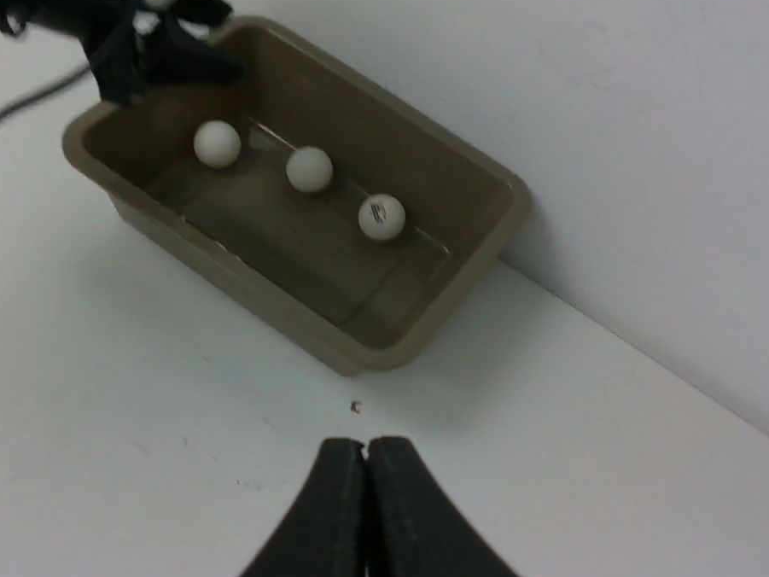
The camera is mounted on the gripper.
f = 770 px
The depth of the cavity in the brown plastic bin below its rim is 94 millimetres.
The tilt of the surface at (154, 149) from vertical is 11°.
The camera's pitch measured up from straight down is 38°.
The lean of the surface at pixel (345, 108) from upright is 3°.
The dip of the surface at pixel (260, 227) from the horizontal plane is 1°.
